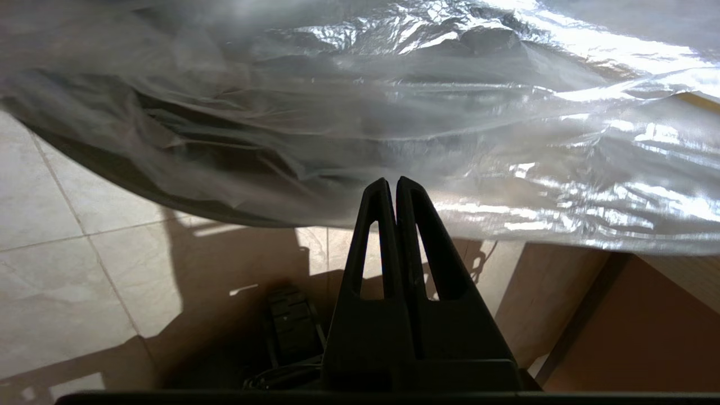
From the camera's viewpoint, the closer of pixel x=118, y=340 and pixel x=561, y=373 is pixel x=118, y=340.
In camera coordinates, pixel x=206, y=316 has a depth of 597 millimeters.
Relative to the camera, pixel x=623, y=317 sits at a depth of 1034 millimeters.
